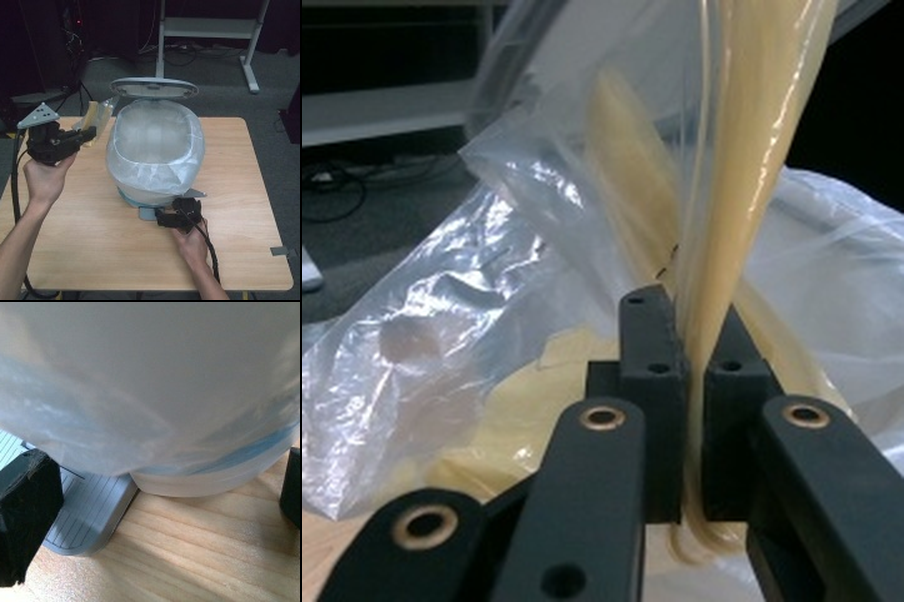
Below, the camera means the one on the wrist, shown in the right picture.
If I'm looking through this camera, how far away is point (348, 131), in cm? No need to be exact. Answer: approximately 168 centimetres
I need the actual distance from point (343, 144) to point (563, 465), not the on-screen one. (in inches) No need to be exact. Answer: approximately 90 inches
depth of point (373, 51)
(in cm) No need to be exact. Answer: approximately 177 centimetres
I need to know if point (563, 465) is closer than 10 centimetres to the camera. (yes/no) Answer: yes
